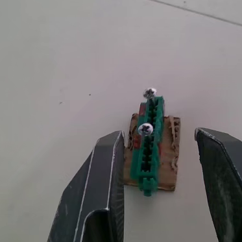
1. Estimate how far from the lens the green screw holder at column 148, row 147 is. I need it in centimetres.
~11.7 centimetres
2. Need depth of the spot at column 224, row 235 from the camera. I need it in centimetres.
~6.8 centimetres
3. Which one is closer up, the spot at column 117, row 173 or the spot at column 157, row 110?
the spot at column 117, row 173
